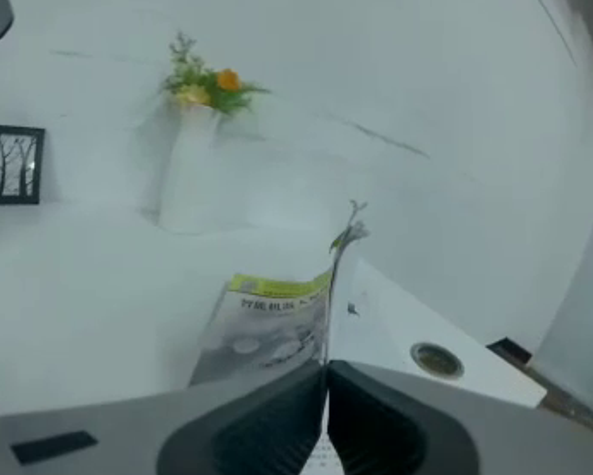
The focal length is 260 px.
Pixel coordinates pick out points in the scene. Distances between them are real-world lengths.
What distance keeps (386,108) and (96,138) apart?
71.9 centimetres

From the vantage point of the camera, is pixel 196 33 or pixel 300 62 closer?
pixel 196 33

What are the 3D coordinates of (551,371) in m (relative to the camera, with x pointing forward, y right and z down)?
(1.298, 1.891, 1.046)

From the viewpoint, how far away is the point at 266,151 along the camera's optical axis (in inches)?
23.52

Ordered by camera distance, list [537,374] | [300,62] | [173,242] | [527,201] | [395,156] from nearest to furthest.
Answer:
[173,242], [300,62], [395,156], [527,201], [537,374]

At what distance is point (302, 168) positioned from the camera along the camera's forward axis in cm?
64.0

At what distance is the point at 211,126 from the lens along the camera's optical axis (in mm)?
447

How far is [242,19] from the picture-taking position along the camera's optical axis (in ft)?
1.544

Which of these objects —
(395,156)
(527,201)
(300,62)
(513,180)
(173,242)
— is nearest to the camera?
(173,242)

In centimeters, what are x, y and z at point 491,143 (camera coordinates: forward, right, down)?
(83.8, 77.6, -38.2)

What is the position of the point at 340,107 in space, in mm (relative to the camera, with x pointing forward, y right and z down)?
(613, 107, -334)

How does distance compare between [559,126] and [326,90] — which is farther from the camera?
[559,126]

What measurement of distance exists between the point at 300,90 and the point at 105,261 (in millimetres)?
531

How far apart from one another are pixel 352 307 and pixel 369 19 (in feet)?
2.332

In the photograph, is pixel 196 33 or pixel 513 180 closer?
pixel 196 33

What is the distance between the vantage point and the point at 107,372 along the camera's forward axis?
168 mm

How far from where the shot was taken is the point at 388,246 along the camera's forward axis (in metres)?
0.825

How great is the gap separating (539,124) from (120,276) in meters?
1.693

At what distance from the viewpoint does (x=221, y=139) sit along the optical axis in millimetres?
557

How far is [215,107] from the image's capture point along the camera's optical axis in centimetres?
43.0

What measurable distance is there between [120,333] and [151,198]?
16.22 inches

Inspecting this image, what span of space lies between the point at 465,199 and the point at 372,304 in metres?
0.782

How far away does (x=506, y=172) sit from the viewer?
93.1 centimetres
